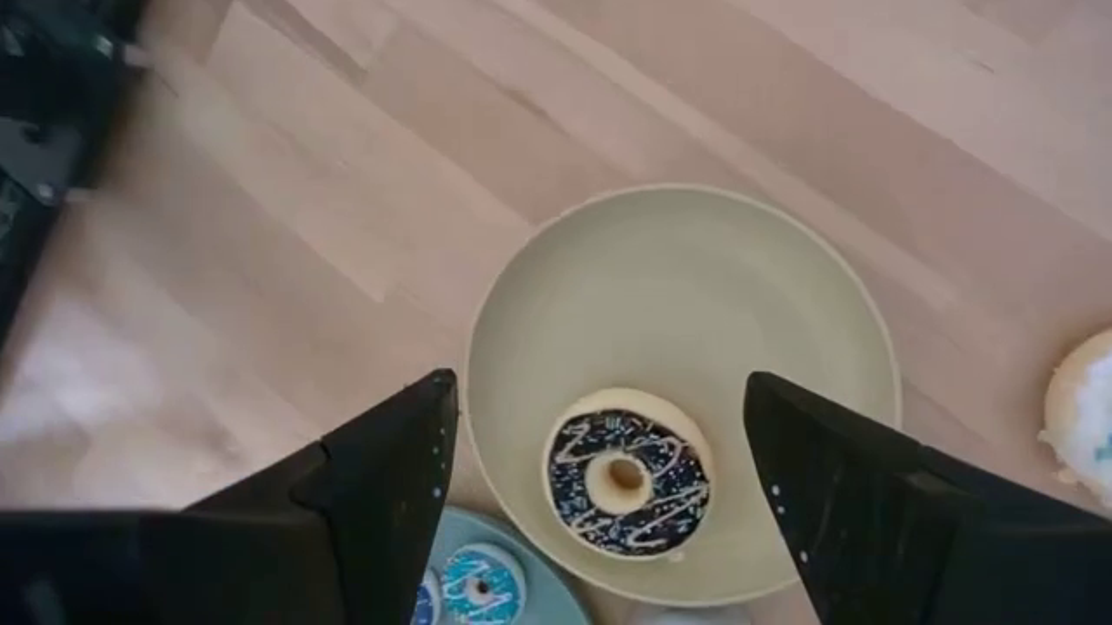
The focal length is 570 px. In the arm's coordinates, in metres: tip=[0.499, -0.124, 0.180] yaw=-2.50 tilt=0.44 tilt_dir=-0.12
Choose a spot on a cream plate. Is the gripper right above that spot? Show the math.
Cream plate: pixel (673, 292)
Where the gripper would land: (692, 328)
Gap right in the image ≈ -0.010 m
Gap up in the image ≈ 0.017 m
Image right, in the arm's axes = (cos(yaw), sin(yaw)) = (cos(-2.50), sin(-2.50)) = (-0.801, -0.598)
Image up, in the arm's axes = (-sin(yaw), cos(yaw)) = (0.598, -0.801)
Move = gap right × image right + gap up × image up = -0.010 × (-0.801, -0.598) + 0.017 × (0.598, -0.801) = (0.018, -0.008) m
Goal = tip + move = (0.499, -0.124) + (0.018, -0.008) = (0.517, -0.132) m
Length of the move = √(0.018² + (-0.008)²) = 0.01970 m
Lined up (within 0.02 m)? 0.01970 < 0.02, so yes
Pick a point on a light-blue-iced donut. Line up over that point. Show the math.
Light-blue-iced donut: pixel (483, 578)
Where the gripper would land: (692, 328)
Gap right in the image ≈ -0.109 m
Gap up in the image ≈ -0.141 m
Image right, in the arm's axes = (cos(yaw), sin(yaw)) = (cos(-2.50), sin(-2.50)) = (-0.801, -0.598)
Image up, in the arm's axes = (-sin(yaw), cos(yaw)) = (0.598, -0.801)
Move = gap right × image right + gap up × image up = -0.109 × (-0.801, -0.598) + (-0.141) × (0.598, -0.801) = (0.003, 0.178) m
Goal = tip + move = (0.499, -0.124) + (0.003, 0.178) = (0.502, 0.054) m
Length of the move = √(0.003² + 0.178²) = 0.178 m
Lined up before moving (within 0.02 m)? 0.178 ≥ 0.02, so no
